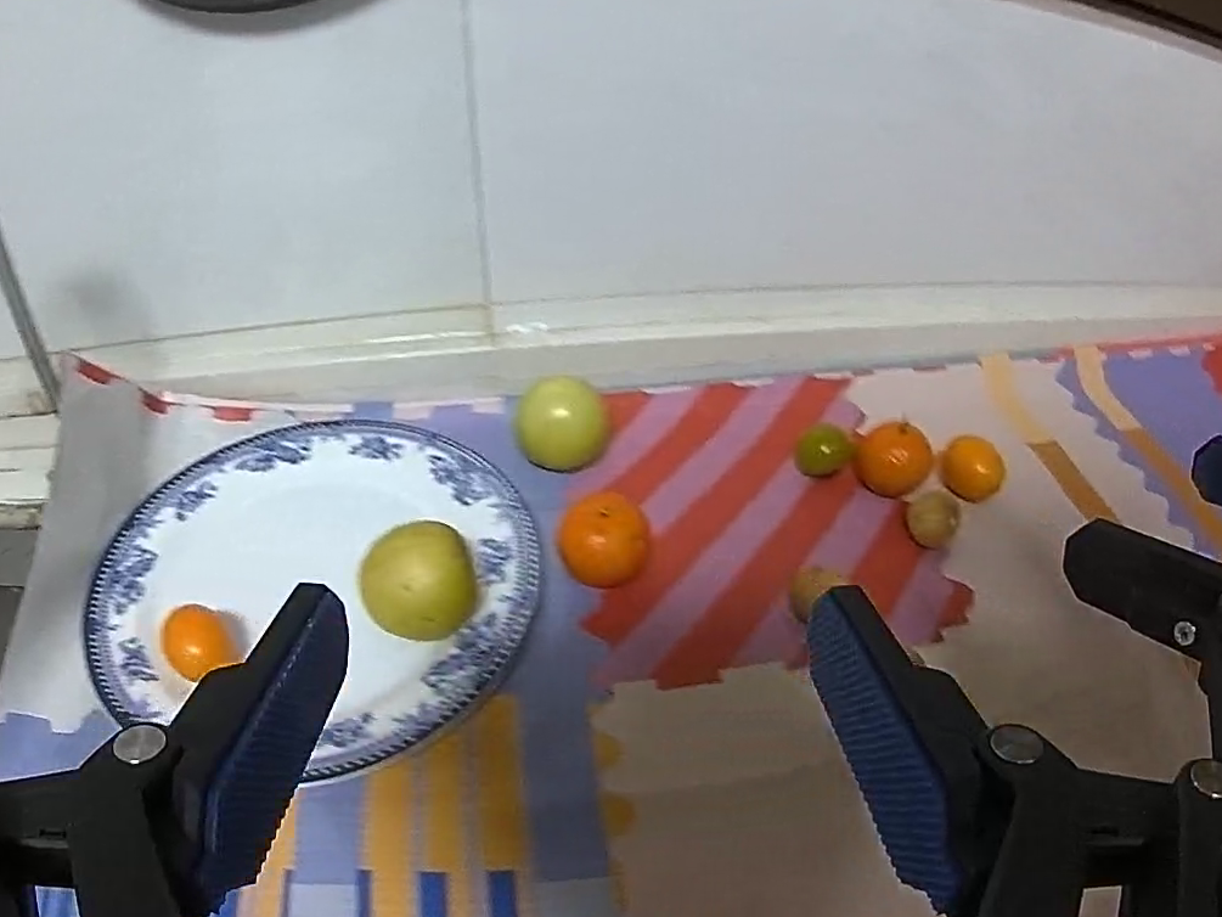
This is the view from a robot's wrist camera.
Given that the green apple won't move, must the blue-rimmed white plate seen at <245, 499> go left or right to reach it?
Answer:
Right
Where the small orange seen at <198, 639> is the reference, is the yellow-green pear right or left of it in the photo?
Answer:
Right
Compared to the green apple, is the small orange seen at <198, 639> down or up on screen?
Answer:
Down
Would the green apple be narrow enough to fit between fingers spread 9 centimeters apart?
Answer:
Yes
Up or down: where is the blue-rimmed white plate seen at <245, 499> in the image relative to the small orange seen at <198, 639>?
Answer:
Up
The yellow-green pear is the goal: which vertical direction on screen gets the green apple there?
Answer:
Down
